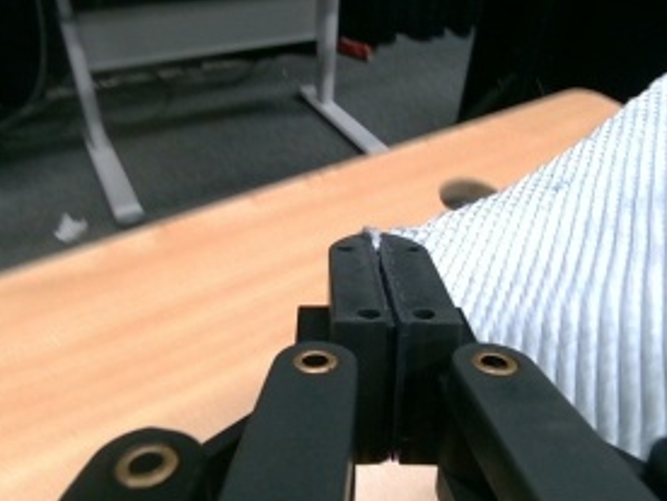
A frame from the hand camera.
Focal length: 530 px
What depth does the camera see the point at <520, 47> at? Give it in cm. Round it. About 125 cm
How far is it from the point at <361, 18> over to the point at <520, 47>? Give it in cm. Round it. About 107 cm
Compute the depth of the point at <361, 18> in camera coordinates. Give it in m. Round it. About 2.15 m
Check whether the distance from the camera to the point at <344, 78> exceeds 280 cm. No
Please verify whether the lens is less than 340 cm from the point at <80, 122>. Yes
